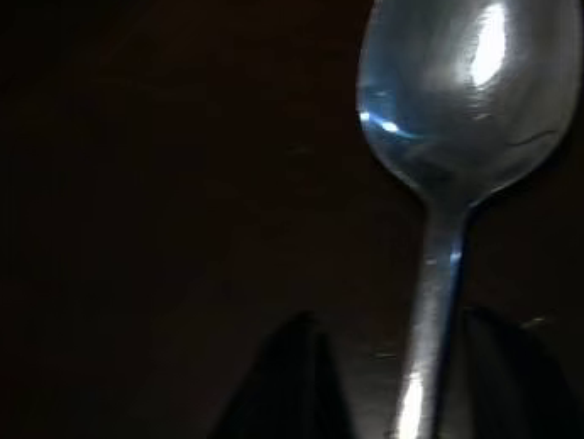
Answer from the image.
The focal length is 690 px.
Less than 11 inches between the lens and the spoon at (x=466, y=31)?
yes
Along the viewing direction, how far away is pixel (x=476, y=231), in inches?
4.4 inches
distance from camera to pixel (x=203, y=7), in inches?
5.6 inches
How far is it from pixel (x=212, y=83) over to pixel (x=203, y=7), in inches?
0.7 inches
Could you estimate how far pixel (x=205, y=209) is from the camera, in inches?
4.9 inches
